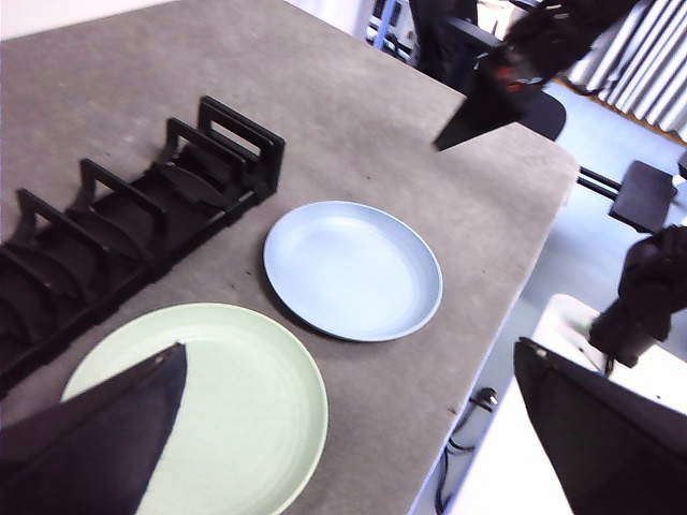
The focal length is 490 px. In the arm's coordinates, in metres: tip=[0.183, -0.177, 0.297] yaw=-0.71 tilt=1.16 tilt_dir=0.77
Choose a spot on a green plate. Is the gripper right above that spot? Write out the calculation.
Green plate: pixel (214, 402)
Spot straight below the gripper: below the picture
Gap right in the picture: about -0.059 m
Gap up in the picture: about 0.133 m
Picture right, in the arm's axes = (cos(yaw), sin(yaw)) = (cos(-0.71), sin(-0.71)) = (0.758, -0.652)
Picture up, in the arm's axes = (-sin(yaw), cos(yaw)) = (0.652, 0.758)
Move = gap right * picture right + gap up * picture up = -0.059 * (0.758, -0.652) + 0.133 * (0.652, 0.758) = (0.042, 0.139) m
Target = tip + move = (0.183, -0.177) + (0.042, 0.139) = (0.225, -0.038) m
Length of the move = sqrt(0.042^2 + 0.139^2) = 0.145 m
Lined up (within 0.02 m)? 0.145 >= 0.02, so no
